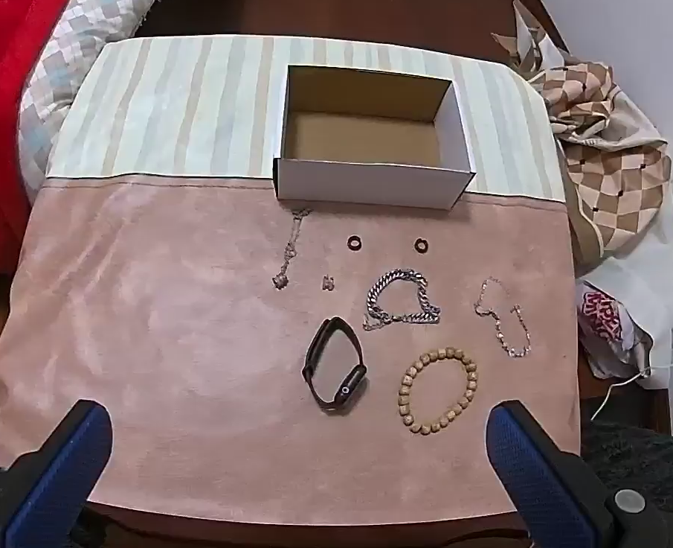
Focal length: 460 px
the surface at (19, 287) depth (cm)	36.5
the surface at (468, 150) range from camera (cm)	39.5
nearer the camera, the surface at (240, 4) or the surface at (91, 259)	surface at (91, 259)
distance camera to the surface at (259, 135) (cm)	45.6
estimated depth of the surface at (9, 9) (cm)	43.7
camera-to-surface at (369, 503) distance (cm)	34.1
